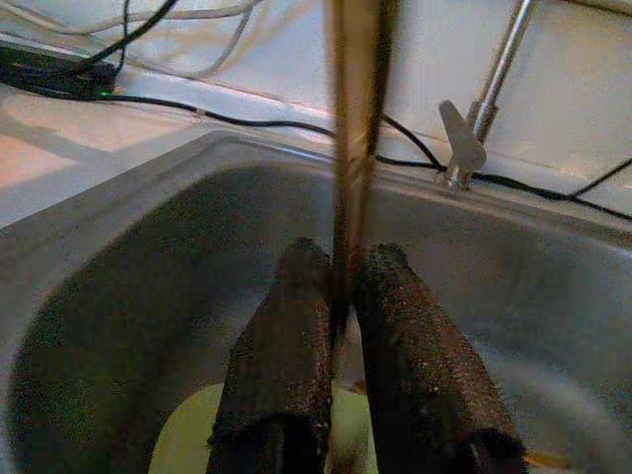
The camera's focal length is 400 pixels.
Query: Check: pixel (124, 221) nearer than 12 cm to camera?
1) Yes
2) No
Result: 2
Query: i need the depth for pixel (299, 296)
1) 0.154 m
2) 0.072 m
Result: 2
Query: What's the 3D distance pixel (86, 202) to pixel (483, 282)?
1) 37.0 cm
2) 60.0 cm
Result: 1
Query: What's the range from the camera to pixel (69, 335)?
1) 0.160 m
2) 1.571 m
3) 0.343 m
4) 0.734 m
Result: 1
